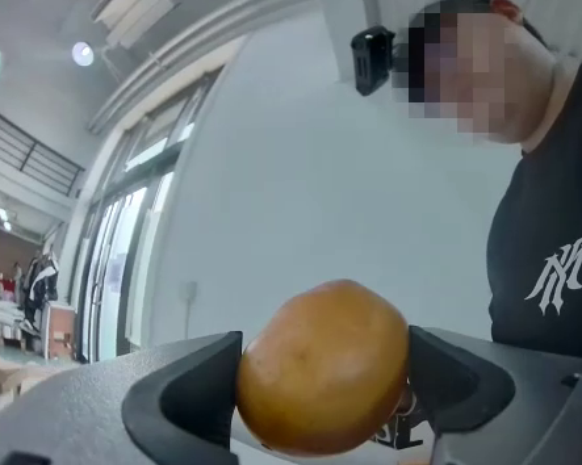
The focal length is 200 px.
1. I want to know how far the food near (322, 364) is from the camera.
It's 2.5 in away.
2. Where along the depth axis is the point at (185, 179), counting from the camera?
48.9 in, roughly.
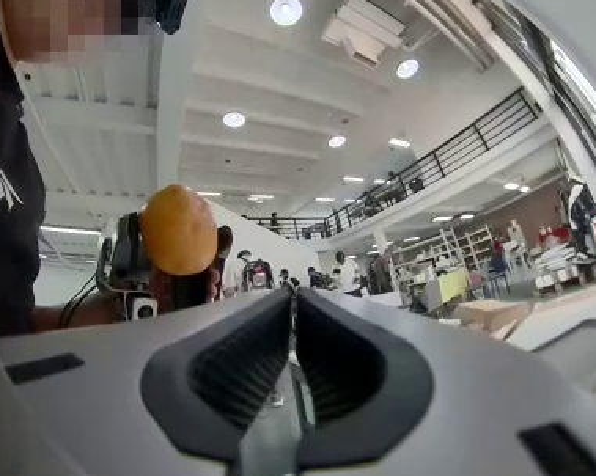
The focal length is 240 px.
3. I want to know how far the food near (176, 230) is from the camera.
It's 8.0 in away.
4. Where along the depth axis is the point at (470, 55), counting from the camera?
123.1 in, roughly.
